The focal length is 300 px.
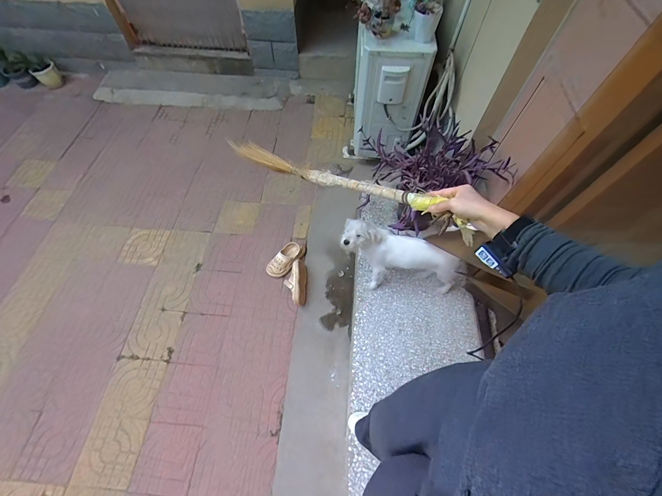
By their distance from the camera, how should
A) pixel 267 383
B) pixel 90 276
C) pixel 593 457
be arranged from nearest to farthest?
pixel 593 457
pixel 267 383
pixel 90 276

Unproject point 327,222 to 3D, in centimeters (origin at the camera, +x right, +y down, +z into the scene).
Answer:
(-2.1, -13.9, 160.9)

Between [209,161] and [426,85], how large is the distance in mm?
1546

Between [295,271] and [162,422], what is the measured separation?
2.935 ft

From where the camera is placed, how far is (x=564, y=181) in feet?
3.137

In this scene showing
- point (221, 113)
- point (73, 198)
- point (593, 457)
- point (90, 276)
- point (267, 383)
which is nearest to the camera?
point (593, 457)

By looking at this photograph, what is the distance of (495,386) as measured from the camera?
26.9 cm

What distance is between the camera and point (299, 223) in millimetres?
1809

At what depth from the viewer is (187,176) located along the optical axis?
198.0 centimetres

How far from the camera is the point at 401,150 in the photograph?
1.349 metres

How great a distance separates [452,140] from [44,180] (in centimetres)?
252.2

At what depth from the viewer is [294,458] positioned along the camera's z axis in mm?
1234

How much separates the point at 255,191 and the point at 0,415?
160.8 cm

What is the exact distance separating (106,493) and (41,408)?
50.5 cm

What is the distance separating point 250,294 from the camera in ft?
5.228

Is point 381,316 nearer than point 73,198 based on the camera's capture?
Yes

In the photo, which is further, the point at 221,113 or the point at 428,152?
the point at 221,113

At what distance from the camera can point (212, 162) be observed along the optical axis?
86.23 inches

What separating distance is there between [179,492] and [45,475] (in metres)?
0.564

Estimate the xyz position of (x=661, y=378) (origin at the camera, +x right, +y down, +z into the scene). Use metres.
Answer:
(0.197, 0.078, 0.176)

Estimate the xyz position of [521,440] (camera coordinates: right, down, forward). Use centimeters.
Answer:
(15.0, 15.2, 23.3)

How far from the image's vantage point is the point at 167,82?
235.4 centimetres

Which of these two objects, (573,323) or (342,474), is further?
(342,474)
